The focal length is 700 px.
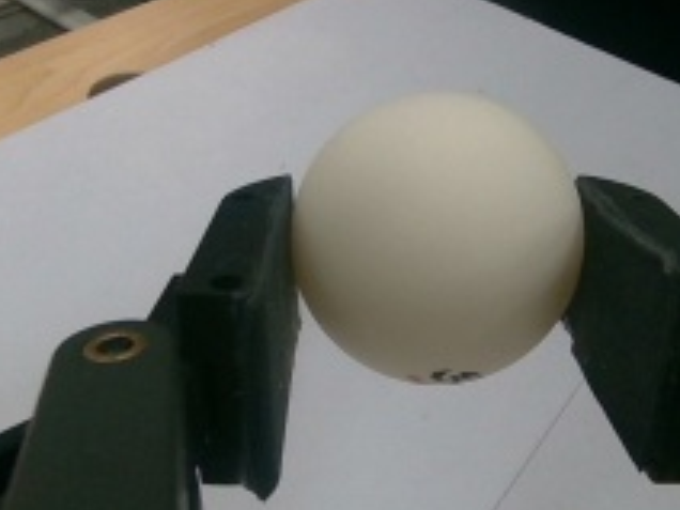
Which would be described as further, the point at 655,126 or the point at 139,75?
the point at 139,75

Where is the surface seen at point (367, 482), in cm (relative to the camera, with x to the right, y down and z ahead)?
(1.0, 8.1, 24.4)

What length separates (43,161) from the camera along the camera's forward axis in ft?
1.185

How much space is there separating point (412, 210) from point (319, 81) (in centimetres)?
35.8

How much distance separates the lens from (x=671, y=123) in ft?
1.425

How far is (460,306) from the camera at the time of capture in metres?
0.094

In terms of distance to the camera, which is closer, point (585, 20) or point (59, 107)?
point (59, 107)

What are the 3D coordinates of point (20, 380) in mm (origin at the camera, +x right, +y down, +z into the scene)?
(-119, 47, 266)

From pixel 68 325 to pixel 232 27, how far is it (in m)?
0.307

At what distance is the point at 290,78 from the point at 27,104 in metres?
0.158

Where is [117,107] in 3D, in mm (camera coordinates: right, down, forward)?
(-123, -81, 401)

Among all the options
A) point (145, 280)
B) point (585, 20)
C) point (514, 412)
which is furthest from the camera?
point (585, 20)

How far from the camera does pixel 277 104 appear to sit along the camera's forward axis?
0.415m

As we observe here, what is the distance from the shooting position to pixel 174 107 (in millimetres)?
405

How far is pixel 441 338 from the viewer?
9.6 cm

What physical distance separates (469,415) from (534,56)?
308 millimetres

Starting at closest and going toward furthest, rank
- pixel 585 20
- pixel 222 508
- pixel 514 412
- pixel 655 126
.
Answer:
1. pixel 222 508
2. pixel 514 412
3. pixel 655 126
4. pixel 585 20

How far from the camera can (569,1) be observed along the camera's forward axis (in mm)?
1207

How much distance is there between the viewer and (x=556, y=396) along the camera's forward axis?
0.277m

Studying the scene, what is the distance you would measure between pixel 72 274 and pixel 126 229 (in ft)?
0.112

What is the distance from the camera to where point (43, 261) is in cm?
31.1

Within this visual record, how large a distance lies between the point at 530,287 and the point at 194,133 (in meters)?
0.318
